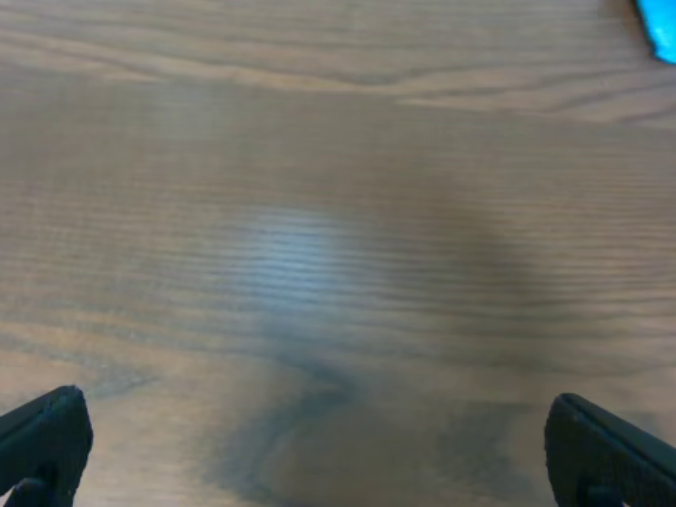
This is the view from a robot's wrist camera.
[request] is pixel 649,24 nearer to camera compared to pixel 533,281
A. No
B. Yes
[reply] A. No
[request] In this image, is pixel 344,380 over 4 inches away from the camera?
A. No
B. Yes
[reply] B. Yes
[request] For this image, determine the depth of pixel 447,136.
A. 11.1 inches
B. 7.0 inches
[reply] A. 11.1 inches
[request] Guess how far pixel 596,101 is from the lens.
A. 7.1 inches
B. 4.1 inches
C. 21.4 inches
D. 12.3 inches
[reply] D. 12.3 inches
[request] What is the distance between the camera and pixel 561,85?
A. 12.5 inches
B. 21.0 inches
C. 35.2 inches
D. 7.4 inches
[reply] A. 12.5 inches
